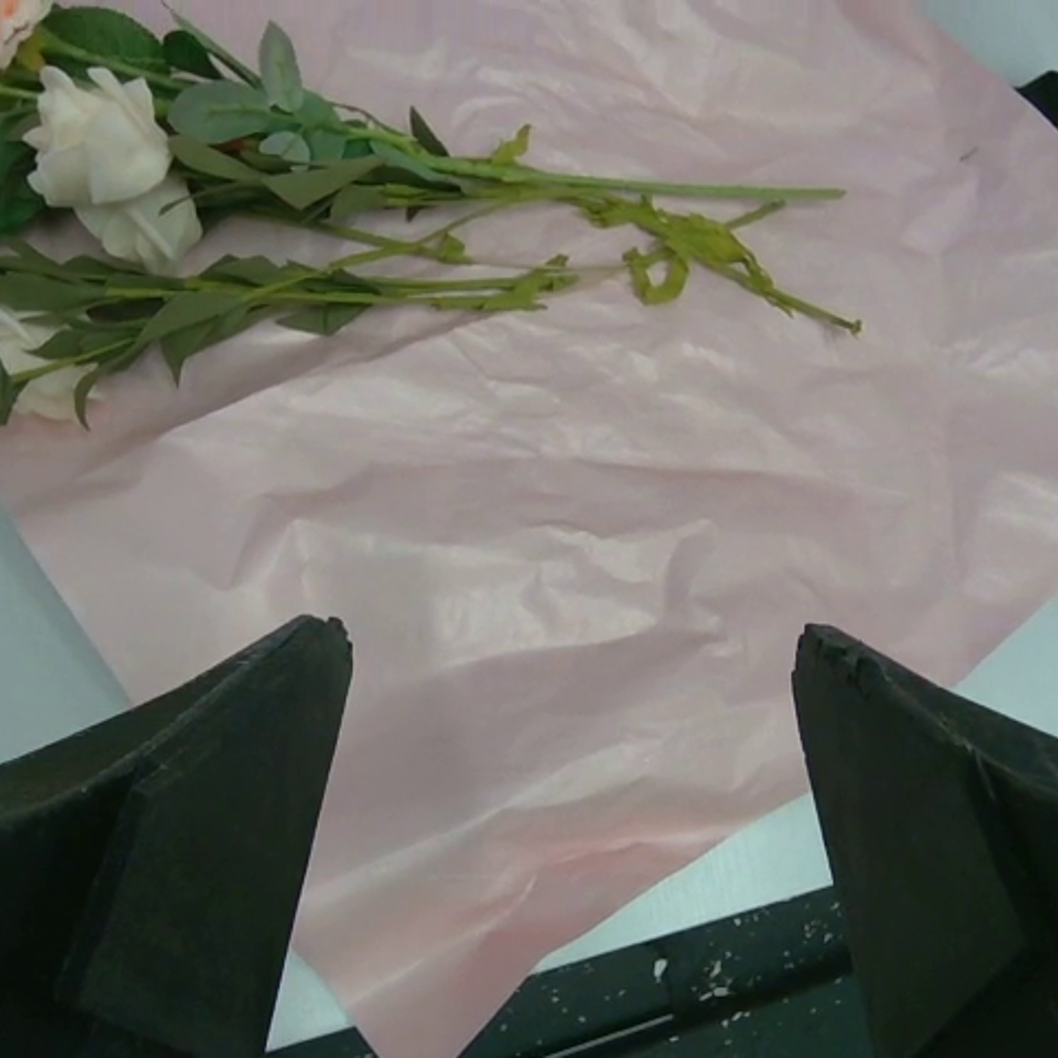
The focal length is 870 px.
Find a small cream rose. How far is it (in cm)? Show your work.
Location: (102, 144)
Edge pixels: (98, 69), (98, 203)
Apparent size = 203 − 69 = 134 px
Actual size ≈ 4.1 cm
Distance = focal length × actual size ÷ apparent size = 870 × 4.1 ÷ 134 = 26.6 cm
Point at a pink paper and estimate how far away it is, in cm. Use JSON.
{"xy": [576, 516], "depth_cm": 36.3}
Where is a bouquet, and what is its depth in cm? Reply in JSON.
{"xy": [27, 111], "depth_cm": 28.1}
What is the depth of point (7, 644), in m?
0.287
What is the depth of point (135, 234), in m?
0.302
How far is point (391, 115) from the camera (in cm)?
38.7
